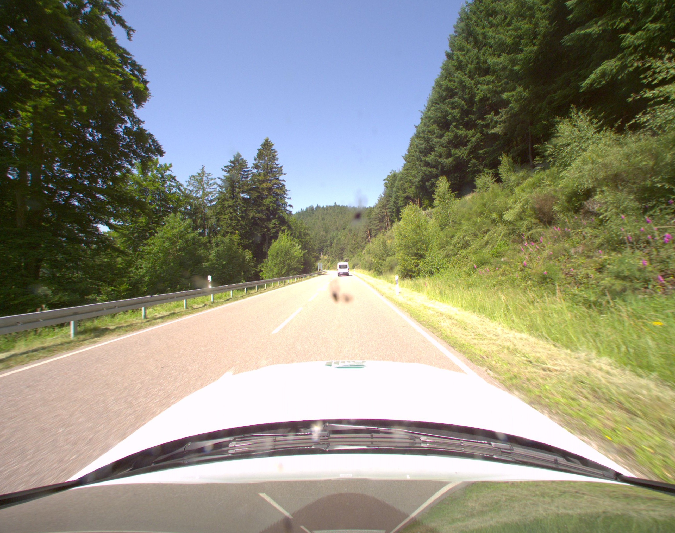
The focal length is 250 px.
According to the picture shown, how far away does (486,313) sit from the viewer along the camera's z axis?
737 centimetres

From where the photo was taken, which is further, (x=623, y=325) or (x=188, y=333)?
(x=188, y=333)

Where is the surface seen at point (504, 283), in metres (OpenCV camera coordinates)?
(6.32, 0.70, 9.83)

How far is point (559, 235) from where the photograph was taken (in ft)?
32.2

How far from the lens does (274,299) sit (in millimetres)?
13052

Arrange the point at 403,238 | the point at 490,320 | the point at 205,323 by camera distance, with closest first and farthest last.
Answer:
1. the point at 490,320
2. the point at 205,323
3. the point at 403,238

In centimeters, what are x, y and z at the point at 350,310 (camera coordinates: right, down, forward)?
(28, 162, 910)

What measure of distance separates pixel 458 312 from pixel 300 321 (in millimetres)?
5141

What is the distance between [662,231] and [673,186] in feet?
4.81

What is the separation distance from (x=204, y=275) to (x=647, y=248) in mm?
22291

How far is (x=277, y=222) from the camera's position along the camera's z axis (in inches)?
1956

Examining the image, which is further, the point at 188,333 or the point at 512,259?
the point at 512,259

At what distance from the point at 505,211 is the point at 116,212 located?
26.1 m

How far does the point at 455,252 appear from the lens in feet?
55.6

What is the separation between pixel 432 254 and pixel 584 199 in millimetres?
9018

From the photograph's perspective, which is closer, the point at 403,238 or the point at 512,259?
the point at 512,259

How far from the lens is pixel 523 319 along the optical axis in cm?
597

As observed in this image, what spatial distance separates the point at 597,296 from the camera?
5.83 m

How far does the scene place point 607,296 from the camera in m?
5.68

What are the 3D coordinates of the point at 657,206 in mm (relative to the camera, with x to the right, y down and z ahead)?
(7953, -1460, 6377)

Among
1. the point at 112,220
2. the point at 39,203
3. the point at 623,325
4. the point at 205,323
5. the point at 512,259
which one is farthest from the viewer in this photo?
the point at 112,220

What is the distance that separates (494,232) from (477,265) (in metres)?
2.62

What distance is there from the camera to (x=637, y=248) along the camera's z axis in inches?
262
